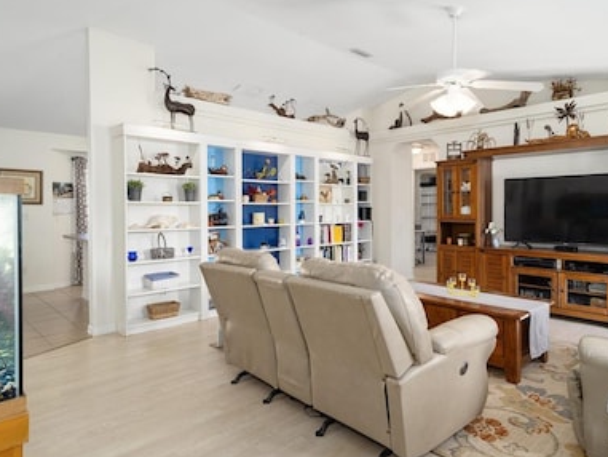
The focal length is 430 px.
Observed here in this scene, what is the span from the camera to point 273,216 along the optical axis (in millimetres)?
6397

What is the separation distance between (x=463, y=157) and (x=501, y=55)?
1.75m

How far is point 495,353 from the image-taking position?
324 centimetres

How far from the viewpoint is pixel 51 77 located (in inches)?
203

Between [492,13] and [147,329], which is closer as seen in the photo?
[492,13]

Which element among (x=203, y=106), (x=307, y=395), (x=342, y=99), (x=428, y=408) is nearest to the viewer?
(x=428, y=408)

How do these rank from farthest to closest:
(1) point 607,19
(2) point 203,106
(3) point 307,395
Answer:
1. (2) point 203,106
2. (1) point 607,19
3. (3) point 307,395

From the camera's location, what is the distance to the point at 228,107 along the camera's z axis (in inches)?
234

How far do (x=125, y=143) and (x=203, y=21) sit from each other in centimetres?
151

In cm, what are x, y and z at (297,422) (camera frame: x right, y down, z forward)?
(-3, 118, 267)

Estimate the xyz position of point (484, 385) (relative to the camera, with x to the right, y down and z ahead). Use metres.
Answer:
(1.10, 0.95, 2.53)

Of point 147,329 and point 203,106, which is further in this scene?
point 203,106

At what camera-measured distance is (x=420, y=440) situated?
6.98 feet

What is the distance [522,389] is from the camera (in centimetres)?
300

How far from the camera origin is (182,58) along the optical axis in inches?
202

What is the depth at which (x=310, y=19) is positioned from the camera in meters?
4.20

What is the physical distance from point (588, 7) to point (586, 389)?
9.34 ft

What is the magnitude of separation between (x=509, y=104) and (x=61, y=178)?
6.98 meters

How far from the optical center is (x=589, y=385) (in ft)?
6.57

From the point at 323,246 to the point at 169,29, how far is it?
148 inches

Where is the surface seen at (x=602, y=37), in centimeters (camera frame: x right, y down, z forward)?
(272, -174, 362)

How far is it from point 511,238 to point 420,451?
4070 mm
